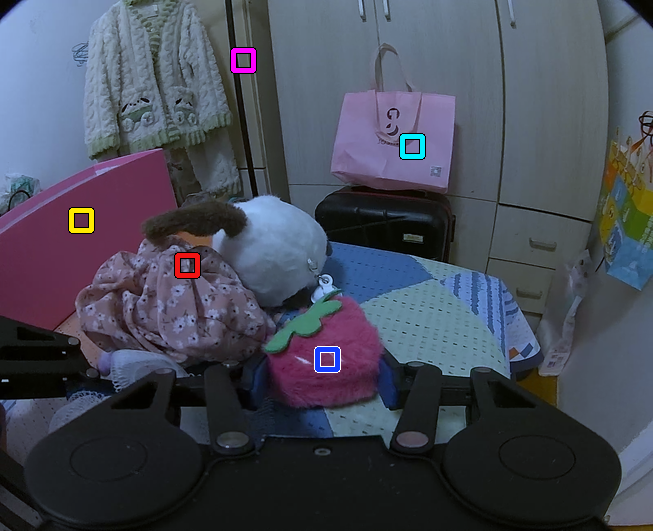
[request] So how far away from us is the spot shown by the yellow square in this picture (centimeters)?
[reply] That's 22.2 cm.
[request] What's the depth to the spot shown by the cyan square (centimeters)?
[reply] 67.3 cm, roughly.
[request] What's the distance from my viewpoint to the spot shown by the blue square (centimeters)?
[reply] Roughly 12.1 cm from the viewpoint.
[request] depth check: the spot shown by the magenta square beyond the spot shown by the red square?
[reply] Yep.
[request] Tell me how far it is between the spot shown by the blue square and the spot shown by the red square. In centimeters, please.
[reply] Roughly 7.9 cm in a straight line.
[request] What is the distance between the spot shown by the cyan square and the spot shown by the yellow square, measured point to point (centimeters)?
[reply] Close to 70.0 cm.
